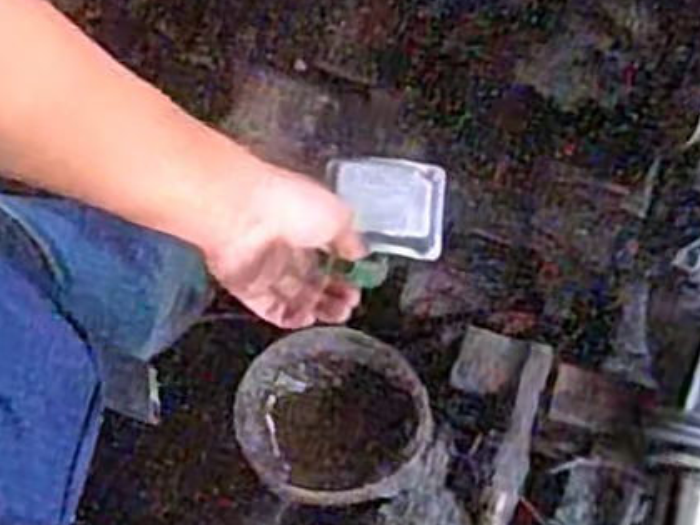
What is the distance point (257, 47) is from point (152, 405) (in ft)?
2.622

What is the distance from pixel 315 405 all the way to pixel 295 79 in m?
0.723

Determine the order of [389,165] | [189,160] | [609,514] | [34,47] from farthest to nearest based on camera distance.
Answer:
[389,165], [609,514], [189,160], [34,47]

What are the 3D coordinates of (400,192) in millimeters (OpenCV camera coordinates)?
(36, -50, 794)

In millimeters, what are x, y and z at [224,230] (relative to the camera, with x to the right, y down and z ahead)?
(-65, -16, 575)

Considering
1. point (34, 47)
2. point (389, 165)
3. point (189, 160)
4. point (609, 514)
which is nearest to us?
point (34, 47)

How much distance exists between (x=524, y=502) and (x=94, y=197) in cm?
33.6

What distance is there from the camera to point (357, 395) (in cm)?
73.2

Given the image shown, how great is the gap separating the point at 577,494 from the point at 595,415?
0.168 feet

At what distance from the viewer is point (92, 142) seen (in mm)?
501

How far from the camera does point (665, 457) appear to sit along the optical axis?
2.146 ft

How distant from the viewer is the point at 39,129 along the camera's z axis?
1.580 ft

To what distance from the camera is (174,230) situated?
563 mm

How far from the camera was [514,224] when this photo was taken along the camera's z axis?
854 mm

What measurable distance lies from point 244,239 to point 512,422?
23.3 cm

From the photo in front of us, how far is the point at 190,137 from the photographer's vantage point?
54.7 centimetres

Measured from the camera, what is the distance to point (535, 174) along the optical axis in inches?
34.62

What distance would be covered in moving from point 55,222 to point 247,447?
190 millimetres

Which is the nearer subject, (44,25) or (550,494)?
(44,25)

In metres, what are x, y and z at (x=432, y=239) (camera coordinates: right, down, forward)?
(0.058, -0.016, 0.787)

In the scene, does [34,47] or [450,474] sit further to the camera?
[450,474]

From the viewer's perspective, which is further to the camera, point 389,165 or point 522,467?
point 389,165

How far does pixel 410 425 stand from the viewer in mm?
719
